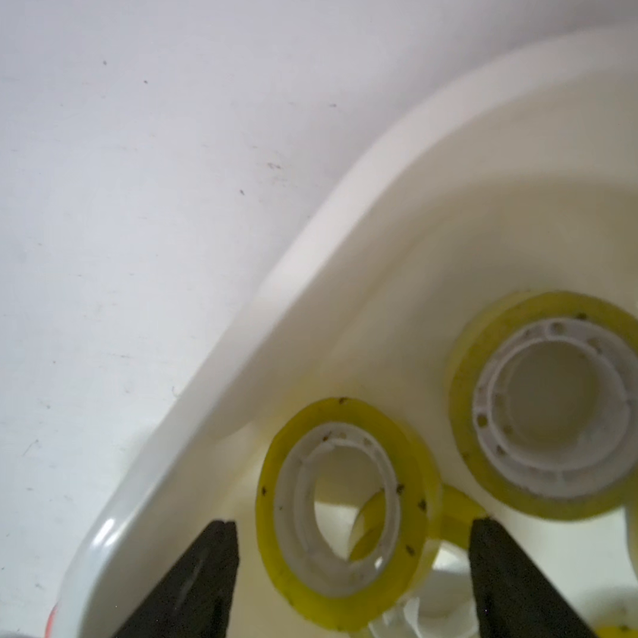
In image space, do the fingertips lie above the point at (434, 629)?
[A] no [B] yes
[B]
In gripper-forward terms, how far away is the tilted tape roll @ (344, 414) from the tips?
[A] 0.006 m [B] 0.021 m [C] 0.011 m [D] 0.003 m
[B]
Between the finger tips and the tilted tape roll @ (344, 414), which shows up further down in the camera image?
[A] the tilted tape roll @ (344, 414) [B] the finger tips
[B]
